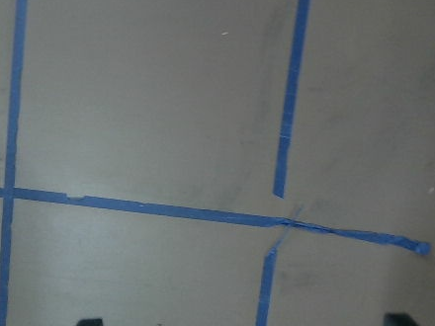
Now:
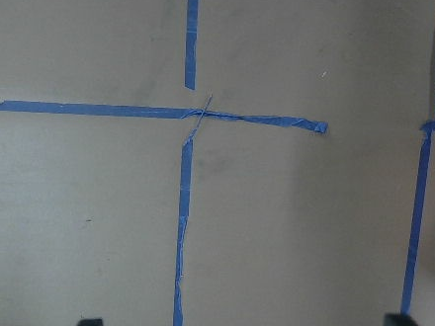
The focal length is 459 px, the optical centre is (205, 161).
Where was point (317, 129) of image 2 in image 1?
[418, 250]
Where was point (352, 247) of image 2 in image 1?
out of view
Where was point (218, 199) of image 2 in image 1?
[301, 315]
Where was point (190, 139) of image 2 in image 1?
[274, 250]
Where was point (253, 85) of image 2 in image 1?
[349, 197]
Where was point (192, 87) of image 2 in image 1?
[281, 195]
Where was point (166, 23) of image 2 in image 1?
[258, 126]
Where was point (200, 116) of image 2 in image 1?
[287, 226]
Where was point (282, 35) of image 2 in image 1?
[385, 145]
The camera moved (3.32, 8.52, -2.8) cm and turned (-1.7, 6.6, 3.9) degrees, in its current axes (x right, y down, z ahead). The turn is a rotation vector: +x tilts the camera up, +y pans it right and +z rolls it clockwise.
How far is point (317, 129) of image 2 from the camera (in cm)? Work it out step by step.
Match in image 1: (418, 250)
Lens distortion: small
Corrected for the turn = (418, 250) rotated by (1.7, -6.6, -3.9) degrees = (361, 220)
Parallax in y = 220 - 129 = 91 px
Pixels from centre = 220 - 161 = 59 px
Depth = (focal length * move down - pixels from centre * move ahead) / parallax = (459 * 8.52 - 59 * (-2.8)) / 91 = (3910.68 - (-165.2)) / 91 = 4075.88 / 91 = 44.8 cm
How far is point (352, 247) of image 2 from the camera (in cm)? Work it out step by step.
Match in image 1: out of view, so can't triangulate
Depth ≈ 46.7 cm
